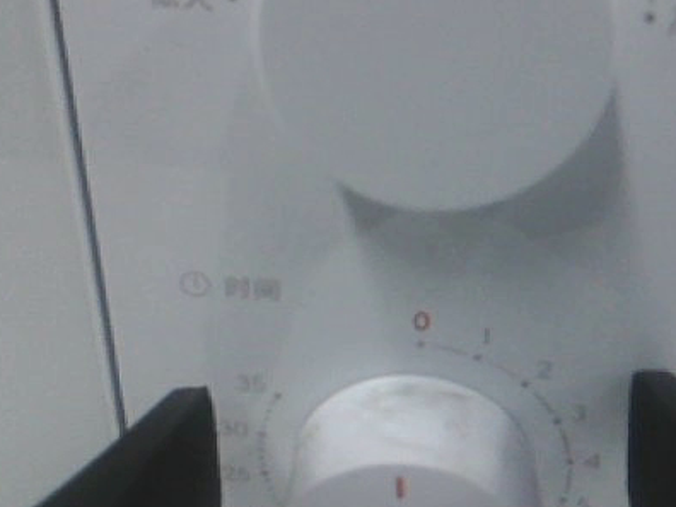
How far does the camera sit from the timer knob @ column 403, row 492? 11.5 centimeters.
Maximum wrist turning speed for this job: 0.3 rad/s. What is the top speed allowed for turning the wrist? The wrist may turn at no more than 0.3 rad/s.
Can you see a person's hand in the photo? No, none is visible.
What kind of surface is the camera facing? It is facing the pale control panel of what looks like a household appliance.
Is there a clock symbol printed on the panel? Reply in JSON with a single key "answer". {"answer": "yes"}
